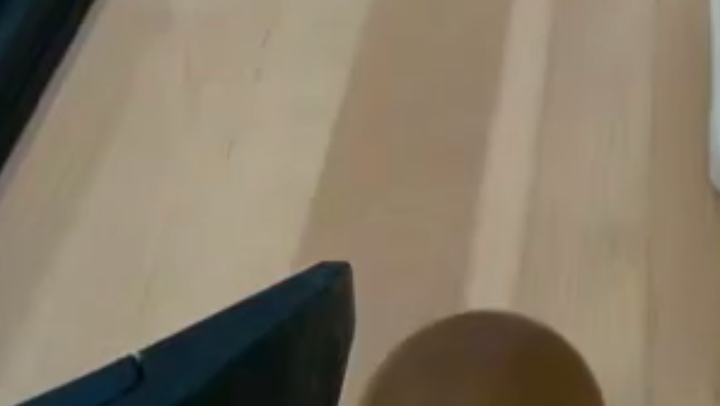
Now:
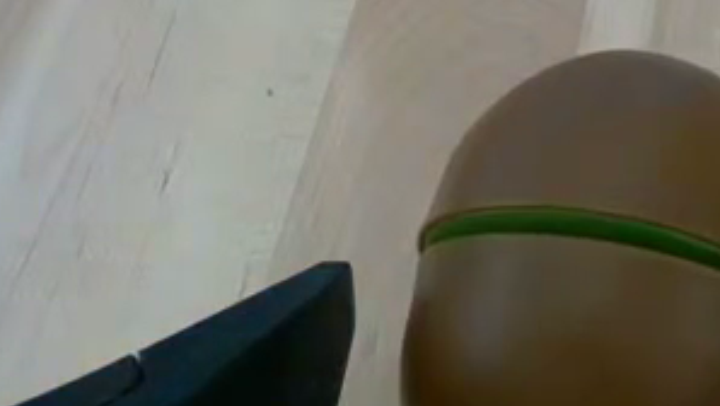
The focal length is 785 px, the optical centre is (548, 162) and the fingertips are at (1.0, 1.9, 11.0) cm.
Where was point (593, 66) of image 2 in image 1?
[463, 323]
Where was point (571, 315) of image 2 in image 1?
out of view
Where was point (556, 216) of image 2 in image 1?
out of view
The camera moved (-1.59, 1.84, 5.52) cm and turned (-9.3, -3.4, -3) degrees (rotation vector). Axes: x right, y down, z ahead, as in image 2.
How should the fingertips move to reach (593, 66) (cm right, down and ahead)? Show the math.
Same point in image 1: (463, 323)
Lens distortion: small
Without the rotation = (463, 323) rotated by (9.3, 3.4, 3) degrees = (506, 190)
Parallax in y = 190 − 66 = 124 px
Pixels from centre = 190 − 162 = 28 px
Depth = (focal length × move down − pixels from centre × move ahead) / parallax = (785 × 1.84 − 28 × 5.52) / 124 = (1444.4 − 154.56) / 124 = 1289.84 / 124 = 10.4 cm
Right of the camera = (x − centre x) × depth / focal length = (593 − 548) × 10.4 / 785 = 0.6 cm
Down from the camera = (y − centre y) × depth / focal length = (66 − 162) × 10.4 / 785 = -1.3 cm
Offset = (right, down, depth) − fingertips = (0.6, -1.3, 10.4) − (1.0, 1.9, 11.0) = (-0.4, -3.2, -0.6) cm
Between the fingers? no
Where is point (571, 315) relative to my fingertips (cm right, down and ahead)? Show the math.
Same point in image 1: out of view, so can't triangulate
Depth ≈ 8.5 cm
Right of the camera = (x − centre x) × depth / focal length = (571 − 548) × 8.5 / 785 = 0.2 cm
Down from the camera = (y − centre y) × depth / focal length = (315 − 162) × 8.5 / 785 = 1.7 cm
Offset = (right, down, depth) − fingertips = (0.2, 1.7, 8.5) − (1.0, 1.9, 11.0) = (-0.8, -0.2, -2.5) cm
Between the fingers? maybe
